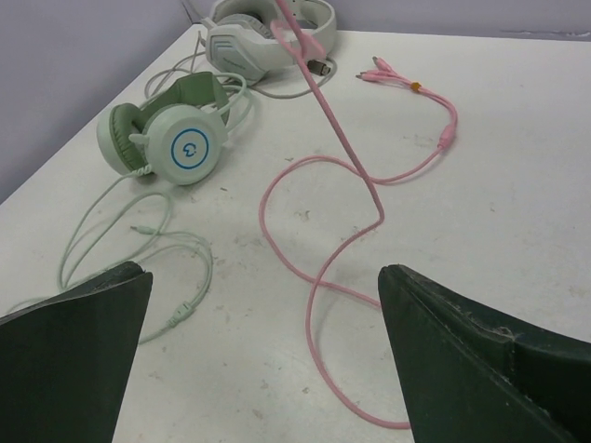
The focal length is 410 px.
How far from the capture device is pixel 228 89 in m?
0.637

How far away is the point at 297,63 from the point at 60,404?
22.08 inches

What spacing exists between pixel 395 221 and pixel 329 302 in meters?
0.107

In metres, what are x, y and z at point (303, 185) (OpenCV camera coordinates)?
(0.009, -0.042, 0.481)

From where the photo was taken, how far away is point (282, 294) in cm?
39.9

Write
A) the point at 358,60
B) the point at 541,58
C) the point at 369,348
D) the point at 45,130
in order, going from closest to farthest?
the point at 369,348
the point at 541,58
the point at 358,60
the point at 45,130

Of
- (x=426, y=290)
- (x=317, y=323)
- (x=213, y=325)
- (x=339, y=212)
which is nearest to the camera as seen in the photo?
(x=426, y=290)

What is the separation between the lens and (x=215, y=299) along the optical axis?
417 mm

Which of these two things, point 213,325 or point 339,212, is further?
point 339,212

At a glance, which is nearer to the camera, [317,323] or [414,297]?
[414,297]

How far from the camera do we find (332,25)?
0.607 m

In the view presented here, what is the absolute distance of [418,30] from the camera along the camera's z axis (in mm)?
609

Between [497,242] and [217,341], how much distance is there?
0.274 metres

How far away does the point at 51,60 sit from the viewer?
2.233 ft

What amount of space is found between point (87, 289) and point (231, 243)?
35.1 cm

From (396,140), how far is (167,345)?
1.118ft

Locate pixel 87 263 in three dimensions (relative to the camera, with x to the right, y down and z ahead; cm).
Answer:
(-26.7, 5.5, 50.3)

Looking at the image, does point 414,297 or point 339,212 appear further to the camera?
point 339,212

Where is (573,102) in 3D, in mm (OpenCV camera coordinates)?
(294, -126, 442)

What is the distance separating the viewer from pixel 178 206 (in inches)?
20.49

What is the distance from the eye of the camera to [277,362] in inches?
14.09

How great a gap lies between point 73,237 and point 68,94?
1.102ft

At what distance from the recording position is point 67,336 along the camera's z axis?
0.088m
